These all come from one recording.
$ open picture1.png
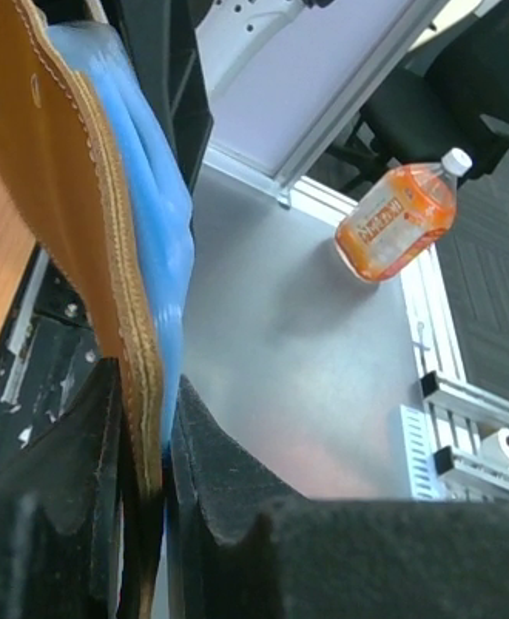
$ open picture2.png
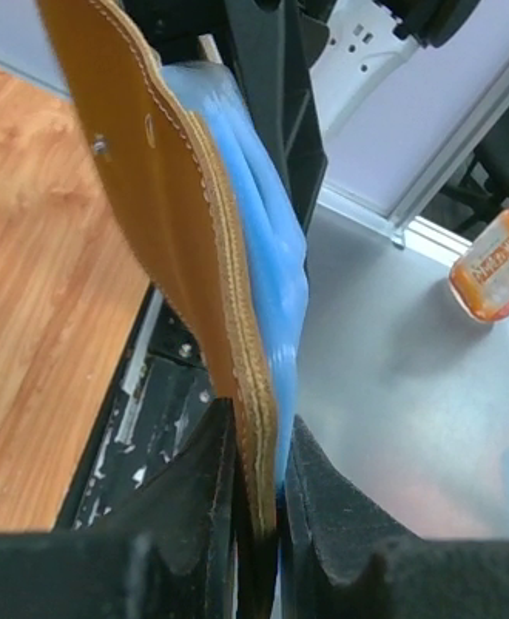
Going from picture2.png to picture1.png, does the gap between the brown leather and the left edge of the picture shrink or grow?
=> shrink
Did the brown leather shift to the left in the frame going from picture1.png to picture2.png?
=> no
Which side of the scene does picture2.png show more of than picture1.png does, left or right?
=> left
